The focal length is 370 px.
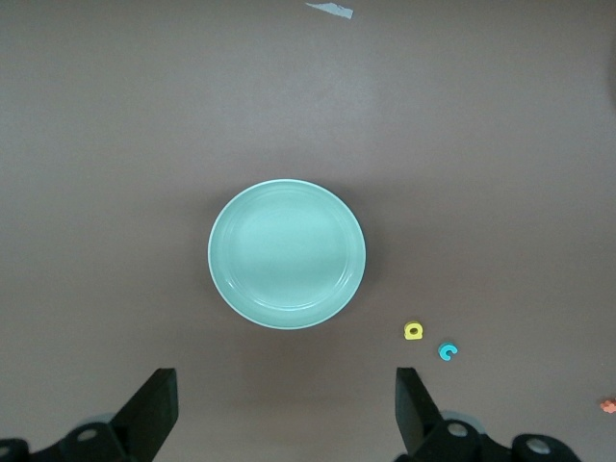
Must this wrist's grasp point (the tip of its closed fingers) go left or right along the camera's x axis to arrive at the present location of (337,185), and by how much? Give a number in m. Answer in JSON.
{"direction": "right", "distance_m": 0.044}

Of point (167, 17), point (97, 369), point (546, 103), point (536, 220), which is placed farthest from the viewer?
point (97, 369)

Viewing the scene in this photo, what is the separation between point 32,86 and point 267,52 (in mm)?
284

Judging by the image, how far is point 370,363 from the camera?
0.538m

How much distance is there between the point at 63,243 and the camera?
490mm

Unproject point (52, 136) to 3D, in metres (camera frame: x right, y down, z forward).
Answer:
(-0.319, -0.122, 0.456)

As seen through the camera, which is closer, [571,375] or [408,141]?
[408,141]

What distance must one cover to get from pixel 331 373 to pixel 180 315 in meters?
0.231

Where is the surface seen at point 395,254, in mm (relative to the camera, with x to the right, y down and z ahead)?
(112, 26, 498)

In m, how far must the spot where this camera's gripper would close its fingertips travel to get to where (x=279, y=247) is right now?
0.331

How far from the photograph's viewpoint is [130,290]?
507mm

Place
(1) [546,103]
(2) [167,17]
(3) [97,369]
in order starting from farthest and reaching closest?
(3) [97,369] → (1) [546,103] → (2) [167,17]

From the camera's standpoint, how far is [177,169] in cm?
46.8

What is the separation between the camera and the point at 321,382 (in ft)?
1.790

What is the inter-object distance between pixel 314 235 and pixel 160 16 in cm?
31.4

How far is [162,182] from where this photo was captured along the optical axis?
1.548ft

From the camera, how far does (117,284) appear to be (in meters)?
0.505

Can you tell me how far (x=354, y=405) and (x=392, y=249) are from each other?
247mm

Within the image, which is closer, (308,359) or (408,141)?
(408,141)

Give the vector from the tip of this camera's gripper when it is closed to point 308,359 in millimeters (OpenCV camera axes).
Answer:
(7, 116, 372)

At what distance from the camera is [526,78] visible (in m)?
0.446

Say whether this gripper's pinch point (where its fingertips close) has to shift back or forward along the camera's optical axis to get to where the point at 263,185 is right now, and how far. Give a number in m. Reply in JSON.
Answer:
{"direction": "forward", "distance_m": 0.283}

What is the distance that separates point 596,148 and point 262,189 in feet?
1.388

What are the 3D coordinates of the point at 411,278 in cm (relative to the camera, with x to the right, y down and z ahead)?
(13.6, 5.9, 50.6)

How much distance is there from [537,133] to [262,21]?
1.185 ft

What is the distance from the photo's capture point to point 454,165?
470 millimetres
